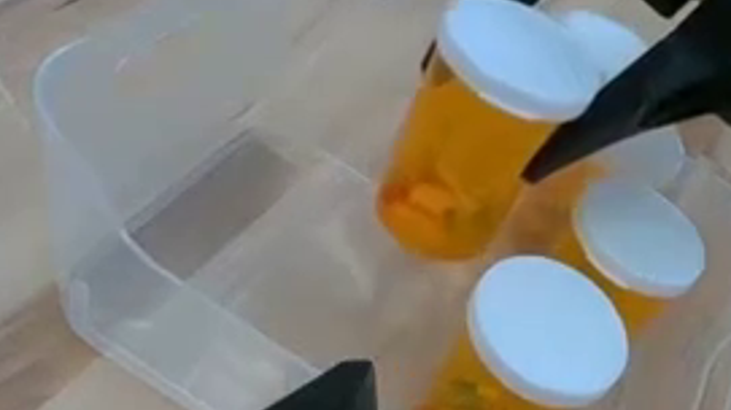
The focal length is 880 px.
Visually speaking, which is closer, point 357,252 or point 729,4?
point 729,4

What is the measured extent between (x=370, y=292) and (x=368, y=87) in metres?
0.113

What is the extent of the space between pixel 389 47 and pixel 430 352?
0.553 feet

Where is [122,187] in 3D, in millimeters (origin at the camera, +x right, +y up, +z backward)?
(-79, 5, -307)

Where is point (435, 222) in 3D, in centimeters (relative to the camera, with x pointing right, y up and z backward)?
(2.1, -0.5, -25.2)

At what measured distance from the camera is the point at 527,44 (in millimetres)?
228

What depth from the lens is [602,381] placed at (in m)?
0.215

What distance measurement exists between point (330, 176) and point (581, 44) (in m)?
0.130

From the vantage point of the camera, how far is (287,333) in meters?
0.285

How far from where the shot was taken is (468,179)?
23.8 centimetres

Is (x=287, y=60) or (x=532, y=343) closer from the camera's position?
(x=532, y=343)

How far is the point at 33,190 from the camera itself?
0.969 ft

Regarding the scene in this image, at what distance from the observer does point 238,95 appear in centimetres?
35.6

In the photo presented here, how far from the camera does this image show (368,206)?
0.336 metres

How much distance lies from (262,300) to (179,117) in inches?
3.36

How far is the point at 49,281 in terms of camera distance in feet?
0.901

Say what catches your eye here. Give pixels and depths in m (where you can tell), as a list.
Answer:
- clear basket [152, 279]
- tilted bottle [476, 130]: 0.226 m

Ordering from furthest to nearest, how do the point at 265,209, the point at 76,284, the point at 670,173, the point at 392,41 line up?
the point at 392,41
the point at 265,209
the point at 670,173
the point at 76,284
